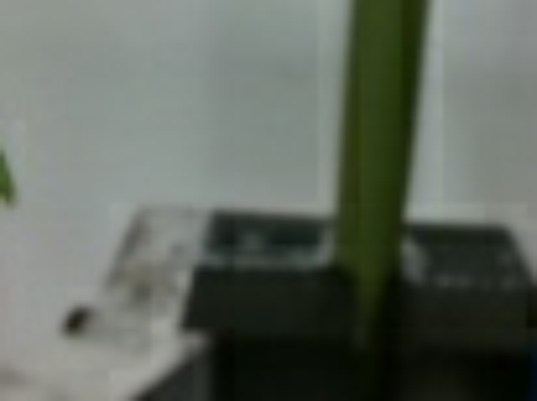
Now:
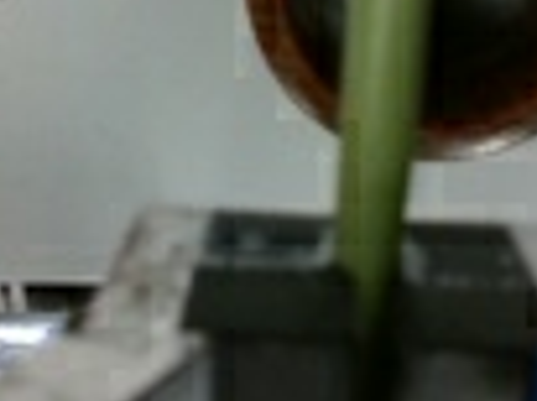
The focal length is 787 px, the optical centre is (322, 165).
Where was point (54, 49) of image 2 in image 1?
out of view
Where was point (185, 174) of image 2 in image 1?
out of view
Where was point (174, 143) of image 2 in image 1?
out of view
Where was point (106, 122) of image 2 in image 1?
out of view
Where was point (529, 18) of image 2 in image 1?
out of view
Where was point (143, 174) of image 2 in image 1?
out of view
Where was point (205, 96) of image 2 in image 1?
out of view
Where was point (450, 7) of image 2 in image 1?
out of view
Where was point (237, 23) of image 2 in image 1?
out of view
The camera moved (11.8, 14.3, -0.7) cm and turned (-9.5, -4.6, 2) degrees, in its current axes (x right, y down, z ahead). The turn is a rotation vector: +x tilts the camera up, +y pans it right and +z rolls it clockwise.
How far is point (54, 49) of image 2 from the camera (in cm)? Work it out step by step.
Same point in image 1: out of view, so can't triangulate
Depth ≈ 34.0 cm
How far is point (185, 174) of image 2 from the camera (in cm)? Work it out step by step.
Same point in image 1: out of view, so can't triangulate
Depth ≈ 36.3 cm
